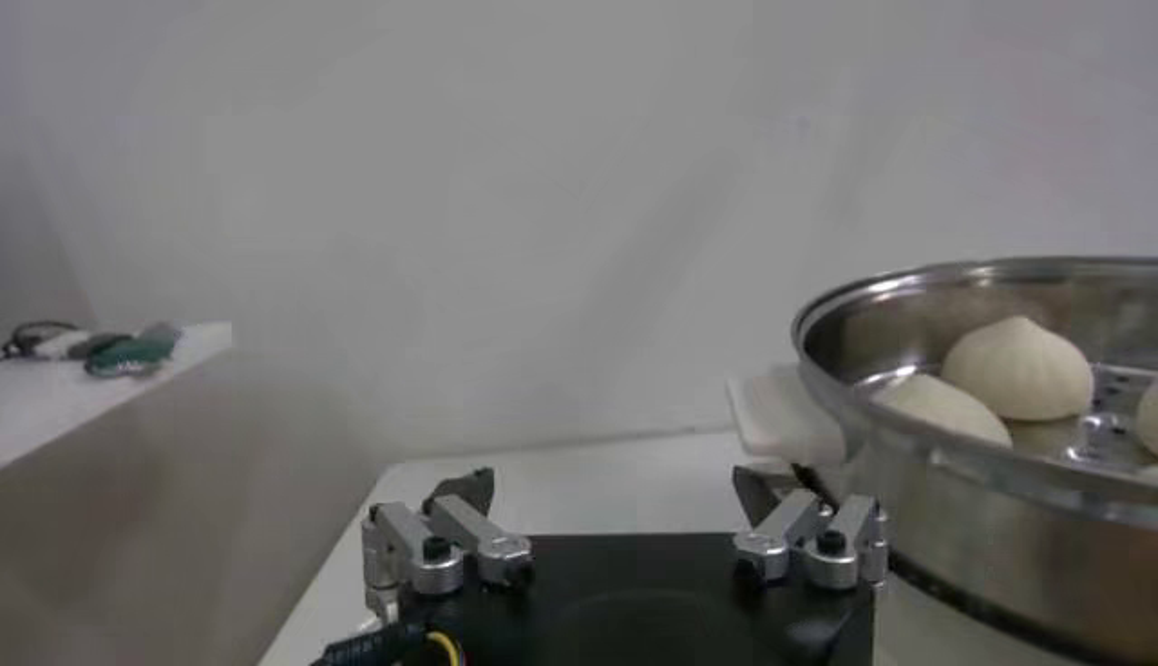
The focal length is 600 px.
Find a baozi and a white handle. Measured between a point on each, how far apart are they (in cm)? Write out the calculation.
Baozi: pixel (1015, 364), depth ≈ 34.5 cm
White handle: pixel (786, 429), depth ≈ 27.9 cm
Offset in the image plane ≈ 16.1 cm
Depth offset = 34.5 - 27.9 = 6.6 cm
Straight-line distance = sqrt(offset in the image plane^2 + depth offset^2) = sqrt(16.1^2 + 6.6^2) = 17.4 cm
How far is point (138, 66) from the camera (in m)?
0.58
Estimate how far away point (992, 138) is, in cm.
58.0
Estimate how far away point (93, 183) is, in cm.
61.9
